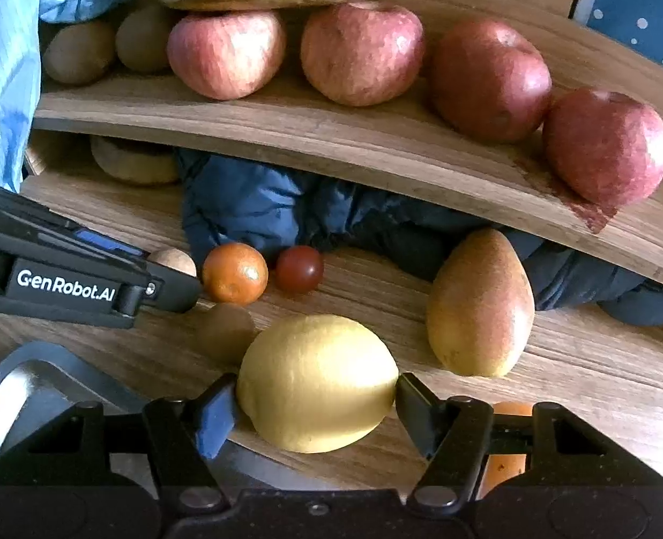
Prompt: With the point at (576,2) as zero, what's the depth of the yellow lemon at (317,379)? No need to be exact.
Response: About -50 mm

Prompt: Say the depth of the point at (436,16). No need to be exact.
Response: About 199 mm

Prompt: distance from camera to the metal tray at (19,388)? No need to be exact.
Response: About 162 mm

